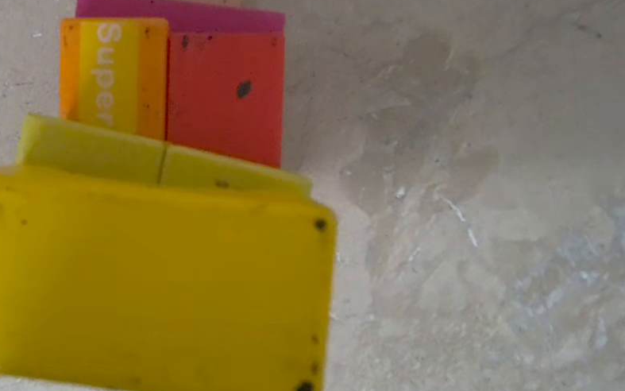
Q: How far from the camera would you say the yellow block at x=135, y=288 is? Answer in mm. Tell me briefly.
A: The yellow block at x=135, y=288 sits about 76mm away.
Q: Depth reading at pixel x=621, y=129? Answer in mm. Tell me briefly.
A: Around 199mm.
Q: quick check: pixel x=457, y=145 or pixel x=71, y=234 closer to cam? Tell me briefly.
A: The closer one is pixel x=71, y=234.
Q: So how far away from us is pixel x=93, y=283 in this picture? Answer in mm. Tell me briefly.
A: About 75mm.
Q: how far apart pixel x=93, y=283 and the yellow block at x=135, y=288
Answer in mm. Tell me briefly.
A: The distance is about 6mm.
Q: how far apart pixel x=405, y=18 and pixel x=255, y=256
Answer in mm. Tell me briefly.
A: That's roughly 128mm.
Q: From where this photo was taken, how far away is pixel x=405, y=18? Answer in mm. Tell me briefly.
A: Approximately 185mm.
